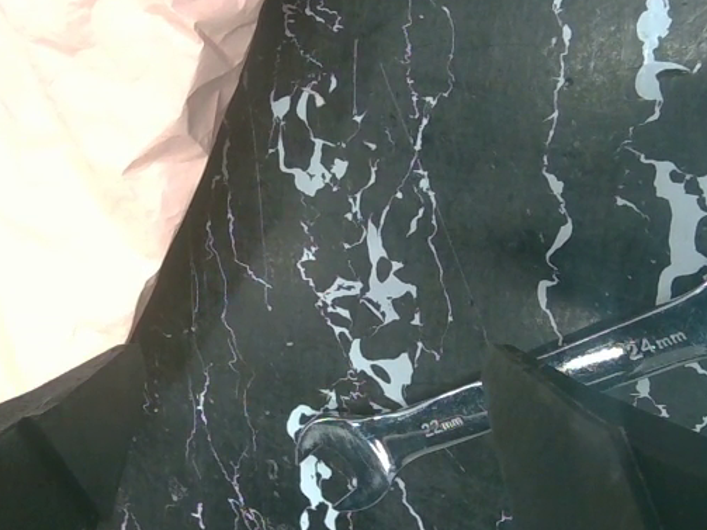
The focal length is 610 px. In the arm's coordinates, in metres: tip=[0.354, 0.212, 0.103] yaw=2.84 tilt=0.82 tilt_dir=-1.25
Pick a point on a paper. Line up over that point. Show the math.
Paper: pixel (68, 38)
Going straight down, the gripper lands at: (438, 280)
Error right in the image ≈ -0.108 m
Error up in the image ≈ 0.084 m
Image right, in the arm's axes = (cos(yaw), sin(yaw)) = (cos(2.84), sin(2.84)) = (-0.955, 0.297)
Image up, in the arm's axes = (-sin(yaw), cos(yaw)) = (-0.297, -0.955)
Move = error right * image right + error up * image up = -0.108 * (-0.955, 0.297) + 0.084 * (-0.297, -0.955) = (0.078, -0.112) m
Goal = tip + move = (0.354, 0.212) + (0.078, -0.112) = (0.432, 0.100) m
Length of the move = sqrt(0.078^2 + (-0.112)^2) = 0.136 m
Lined up already (within 0.02 m)? 0.136 >= 0.02, so no
